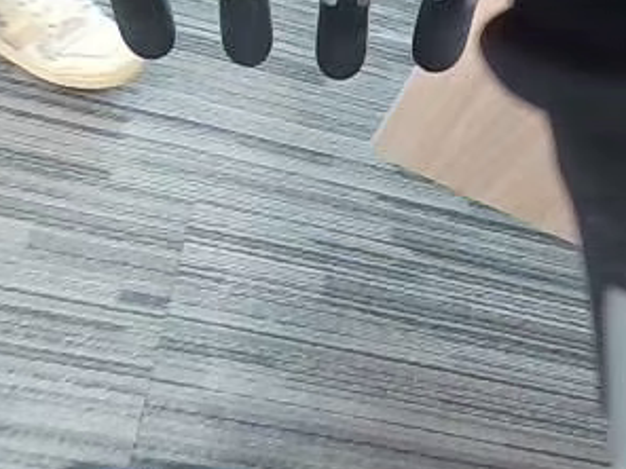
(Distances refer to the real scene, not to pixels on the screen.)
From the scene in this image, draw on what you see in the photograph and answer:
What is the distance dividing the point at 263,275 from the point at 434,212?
19.8 centimetres

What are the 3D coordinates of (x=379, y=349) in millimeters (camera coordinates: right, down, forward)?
(59, 104, 612)

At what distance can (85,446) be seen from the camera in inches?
20.26

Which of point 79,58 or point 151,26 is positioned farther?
point 79,58

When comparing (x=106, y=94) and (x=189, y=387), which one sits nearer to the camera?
(x=189, y=387)

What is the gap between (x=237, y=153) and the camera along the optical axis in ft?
2.179

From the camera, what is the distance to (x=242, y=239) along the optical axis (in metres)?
0.624

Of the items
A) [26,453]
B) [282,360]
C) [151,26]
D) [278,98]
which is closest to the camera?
[151,26]

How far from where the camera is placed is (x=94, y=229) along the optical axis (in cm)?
59.0

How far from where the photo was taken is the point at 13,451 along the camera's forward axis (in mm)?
499

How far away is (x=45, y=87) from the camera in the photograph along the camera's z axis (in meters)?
0.639

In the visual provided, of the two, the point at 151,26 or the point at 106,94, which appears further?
the point at 106,94

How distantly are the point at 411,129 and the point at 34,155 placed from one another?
0.351m

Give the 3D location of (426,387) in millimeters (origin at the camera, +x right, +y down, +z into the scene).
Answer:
(99, 136, 608)

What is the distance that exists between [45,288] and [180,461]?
185 millimetres

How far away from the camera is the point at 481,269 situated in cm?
67.6

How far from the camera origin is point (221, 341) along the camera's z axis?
1.892 feet

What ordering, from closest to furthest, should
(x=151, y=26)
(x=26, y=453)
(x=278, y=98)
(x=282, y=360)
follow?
1. (x=151, y=26)
2. (x=26, y=453)
3. (x=282, y=360)
4. (x=278, y=98)

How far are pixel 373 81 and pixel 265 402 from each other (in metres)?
0.383

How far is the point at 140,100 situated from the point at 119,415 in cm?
31.2

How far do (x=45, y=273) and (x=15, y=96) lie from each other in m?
0.191

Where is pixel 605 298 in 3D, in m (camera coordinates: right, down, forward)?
(0.033, 0.007, 0.078)

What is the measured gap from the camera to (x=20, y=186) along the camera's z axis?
587 millimetres
